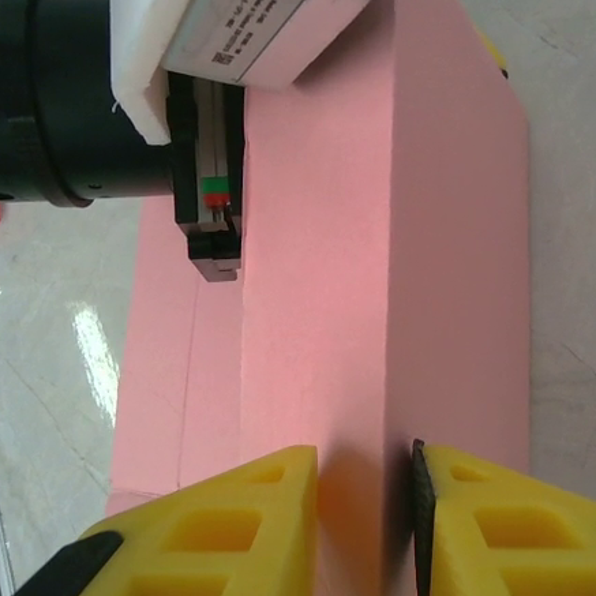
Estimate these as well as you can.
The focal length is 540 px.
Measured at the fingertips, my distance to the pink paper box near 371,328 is 1.0 inches.
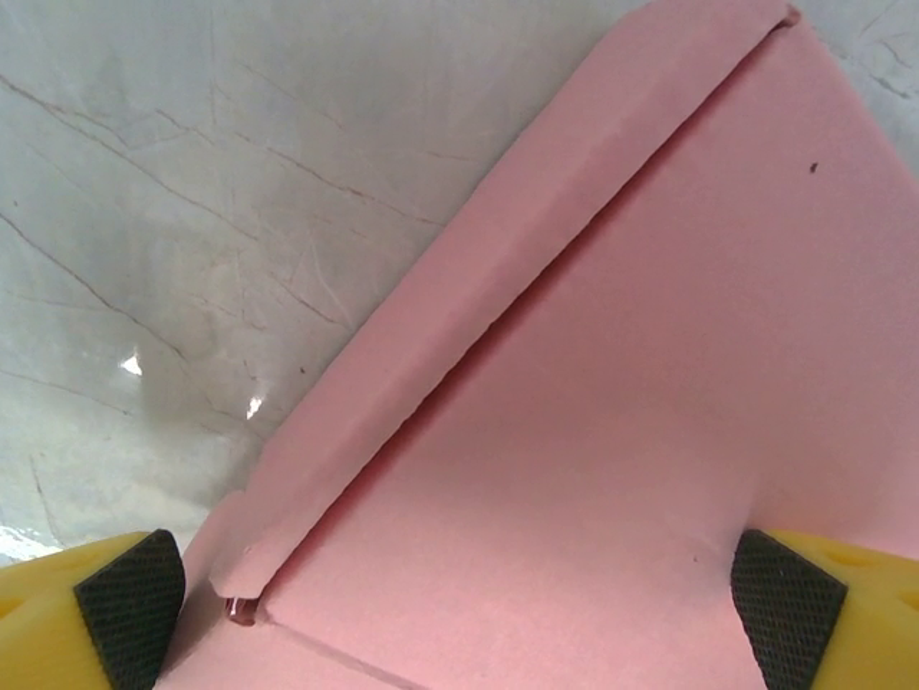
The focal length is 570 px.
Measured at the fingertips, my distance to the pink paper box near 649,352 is 1.8 inches.
